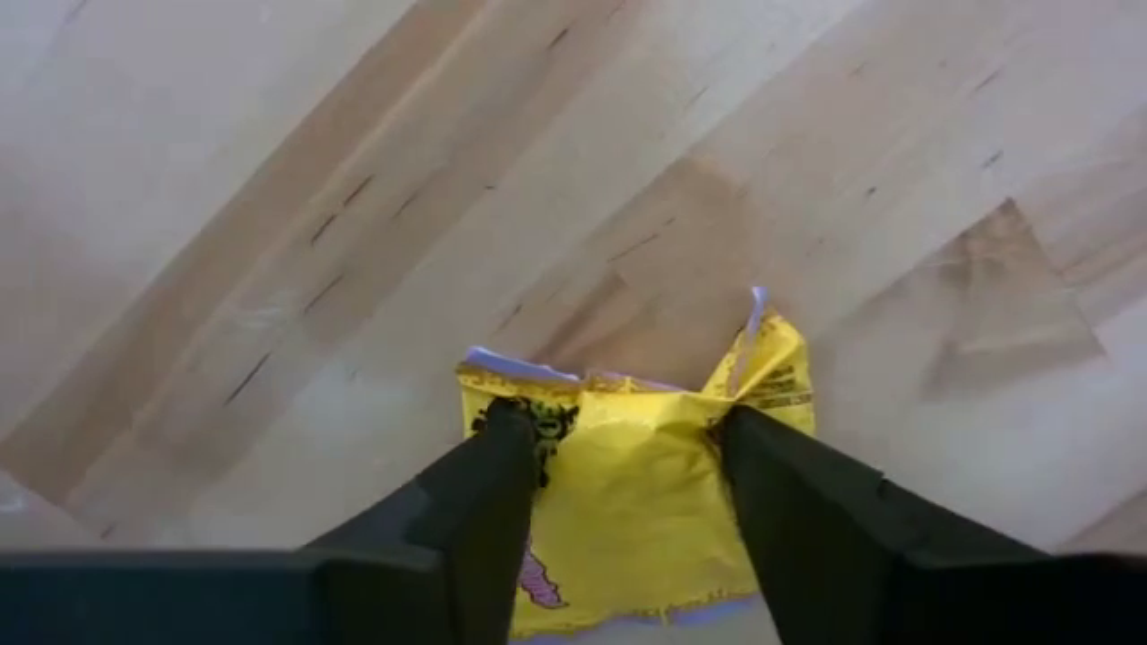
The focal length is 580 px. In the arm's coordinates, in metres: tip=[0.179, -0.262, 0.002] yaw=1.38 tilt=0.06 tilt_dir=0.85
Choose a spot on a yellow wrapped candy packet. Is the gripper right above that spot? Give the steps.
Yellow wrapped candy packet: at (628, 477)
Going straight down, the gripper lands at: (632, 429)
Offset right in the image: about -0.002 m
Offset up in the image: about -0.004 m
Image right, in the arm's axes = (cos(yaw), sin(yaw)) = (cos(1.38), sin(1.38)) = (0.190, 0.982)
Image up, in the arm's axes = (-sin(yaw), cos(yaw)) = (-0.982, 0.190)
Move = offset right * image right + offset up * image up = -0.002 * (0.190, 0.982) + (-0.004) * (-0.982, 0.190) = (0.004, -0.003) m
Target = tip + move = (0.179, -0.262) + (0.004, -0.003) = (0.183, -0.265) m
Distance to move = sqrt(0.004^2 + (-0.003)^2) = 0.005 m
Lined up (within 0.02 m)? 0.005 < 0.02, so yes
